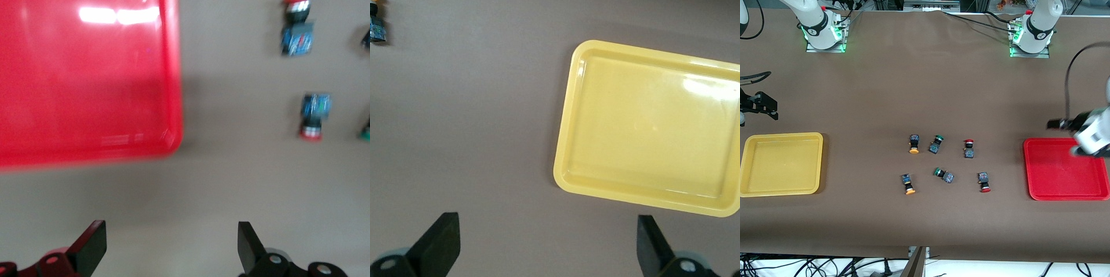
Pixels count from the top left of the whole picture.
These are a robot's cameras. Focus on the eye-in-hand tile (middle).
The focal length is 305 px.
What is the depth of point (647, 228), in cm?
13.1
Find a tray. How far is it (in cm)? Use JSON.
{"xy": [661, 129], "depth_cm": 54.1}
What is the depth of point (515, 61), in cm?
53.8
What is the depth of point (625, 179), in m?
0.548
